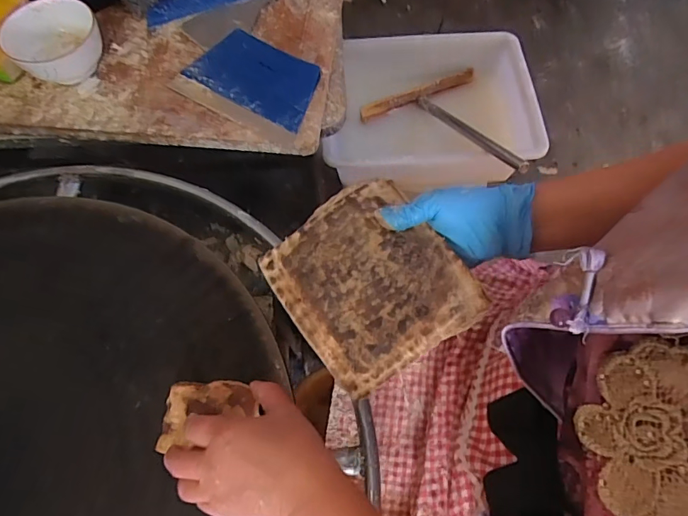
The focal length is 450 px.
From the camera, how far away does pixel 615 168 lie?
0.374 metres

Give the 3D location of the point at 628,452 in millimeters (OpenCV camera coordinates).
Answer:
(130, 89, 203)

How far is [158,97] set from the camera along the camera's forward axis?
0.596 metres

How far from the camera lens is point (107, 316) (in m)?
0.447

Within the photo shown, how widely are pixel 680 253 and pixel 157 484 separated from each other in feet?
1.334

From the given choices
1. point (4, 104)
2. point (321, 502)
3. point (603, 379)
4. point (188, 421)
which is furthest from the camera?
point (4, 104)

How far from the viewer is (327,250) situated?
0.391 metres

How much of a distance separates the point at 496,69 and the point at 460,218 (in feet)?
2.026

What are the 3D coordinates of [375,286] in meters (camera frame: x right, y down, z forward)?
(0.026, 0.023, 0.372)

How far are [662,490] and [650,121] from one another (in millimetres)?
1418

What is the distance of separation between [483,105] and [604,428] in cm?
74.5

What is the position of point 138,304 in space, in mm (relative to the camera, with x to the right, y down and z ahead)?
(-209, 47, 453)

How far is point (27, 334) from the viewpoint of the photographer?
17.17 inches

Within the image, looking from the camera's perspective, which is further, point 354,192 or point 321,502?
point 354,192

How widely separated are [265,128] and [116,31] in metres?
0.299

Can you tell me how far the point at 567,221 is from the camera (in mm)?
367

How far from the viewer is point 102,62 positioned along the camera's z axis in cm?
62.8

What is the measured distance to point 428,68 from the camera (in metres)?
0.861

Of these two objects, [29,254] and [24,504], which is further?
[29,254]

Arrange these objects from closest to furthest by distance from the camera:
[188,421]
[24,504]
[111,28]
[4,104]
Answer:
[188,421]
[24,504]
[4,104]
[111,28]

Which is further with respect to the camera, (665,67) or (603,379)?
(665,67)

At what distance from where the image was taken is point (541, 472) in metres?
0.282

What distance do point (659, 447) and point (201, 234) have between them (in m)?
1.065
